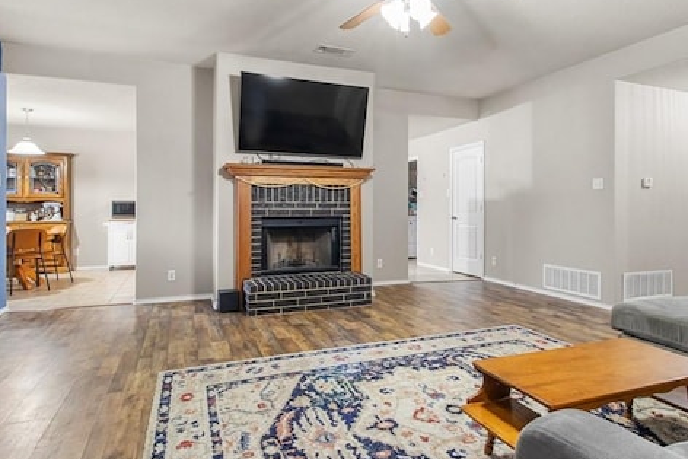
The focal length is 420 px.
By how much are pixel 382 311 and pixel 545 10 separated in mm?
3040

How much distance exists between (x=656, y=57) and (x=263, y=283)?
4.29m

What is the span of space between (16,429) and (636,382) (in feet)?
9.02

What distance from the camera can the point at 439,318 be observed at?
13.1ft

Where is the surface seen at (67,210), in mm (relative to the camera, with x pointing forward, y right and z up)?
(7587, -4794, 338)

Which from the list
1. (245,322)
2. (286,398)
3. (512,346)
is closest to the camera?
(286,398)

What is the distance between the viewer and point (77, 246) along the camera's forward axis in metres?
7.77

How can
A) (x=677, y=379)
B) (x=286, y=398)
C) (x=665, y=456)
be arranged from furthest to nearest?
(x=286, y=398), (x=677, y=379), (x=665, y=456)

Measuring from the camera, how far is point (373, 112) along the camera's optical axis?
5.51 m

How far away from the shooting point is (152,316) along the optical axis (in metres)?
4.17

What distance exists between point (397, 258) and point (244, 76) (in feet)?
9.84

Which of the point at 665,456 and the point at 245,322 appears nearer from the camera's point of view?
the point at 665,456

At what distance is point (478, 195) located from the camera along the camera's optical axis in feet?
20.7

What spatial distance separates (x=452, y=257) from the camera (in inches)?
276

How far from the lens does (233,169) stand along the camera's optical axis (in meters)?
4.32

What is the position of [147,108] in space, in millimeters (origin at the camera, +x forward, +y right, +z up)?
(4704, -2136, 1327)

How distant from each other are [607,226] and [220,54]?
14.4ft

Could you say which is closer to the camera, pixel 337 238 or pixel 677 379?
pixel 677 379

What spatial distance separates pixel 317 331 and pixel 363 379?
110cm

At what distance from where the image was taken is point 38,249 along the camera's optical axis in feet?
19.0

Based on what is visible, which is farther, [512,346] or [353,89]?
[353,89]

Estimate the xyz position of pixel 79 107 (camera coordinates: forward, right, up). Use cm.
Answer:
(594, -362, 169)

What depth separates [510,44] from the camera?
4034 millimetres
